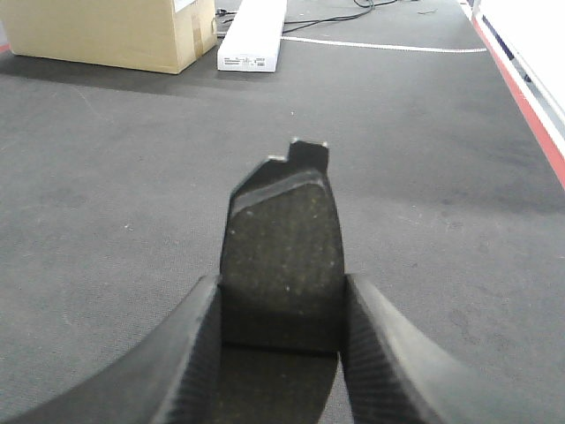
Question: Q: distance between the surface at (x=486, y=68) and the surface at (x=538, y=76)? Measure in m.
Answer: roughly 0.136 meters

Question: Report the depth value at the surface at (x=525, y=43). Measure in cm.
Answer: roughly 110.7 centimeters

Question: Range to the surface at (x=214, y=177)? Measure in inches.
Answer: roughly 25.9 inches

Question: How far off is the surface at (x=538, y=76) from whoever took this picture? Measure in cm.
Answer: roughly 99.6 centimeters

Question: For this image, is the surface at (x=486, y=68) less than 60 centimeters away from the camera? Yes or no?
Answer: no

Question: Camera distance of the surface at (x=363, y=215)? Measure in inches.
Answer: roughly 24.1 inches

